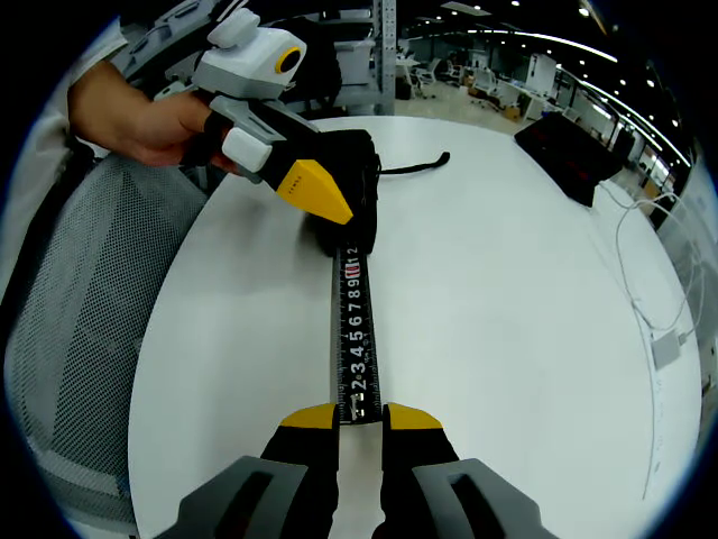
How far does point (444, 133) lie from the point of view of this shot? Answer in a sentence. It's about 13.7 inches away.
Estimate the camera's range to point (512, 374). Tell me briefly. Depth: 5.4 inches.
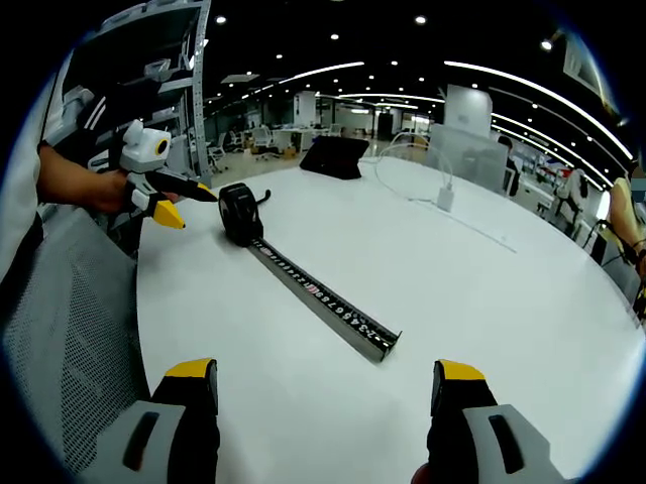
How far does point (485, 142) lie from the point of view of this shot? Answer in a sentence. It's about 31.8 inches away.
Estimate the camera's range to point (305, 336). Tell me briefly. Depth: 7.3 inches.
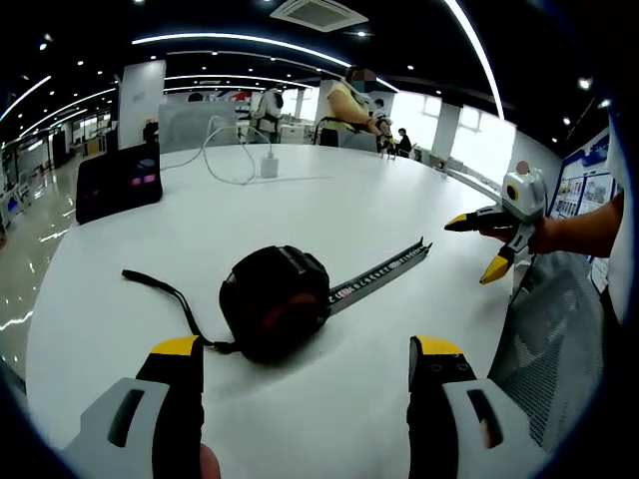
How far does point (397, 171) lie from the point of view of this shot? Answer in a sentence. It's about 40.5 inches away.
Estimate the camera's range to point (318, 89). Tell me briefly. Depth: 214.7 inches.
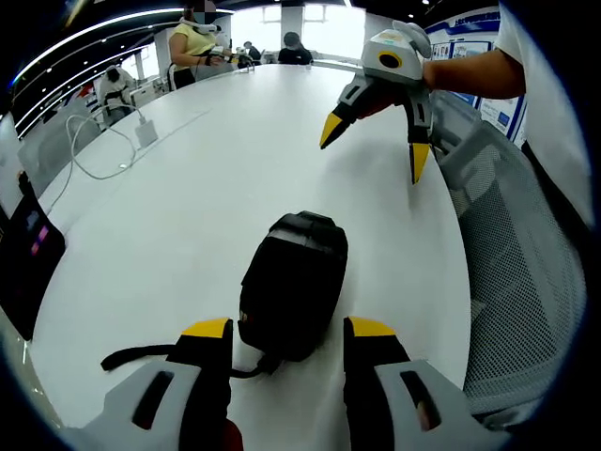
How far does point (162, 143) lie from the point of view of this shot? Answer in a sentence. It's about 13.2 inches away.
Estimate the camera's range to point (388, 138). Tell me briefly. Depth: 14.6 inches.
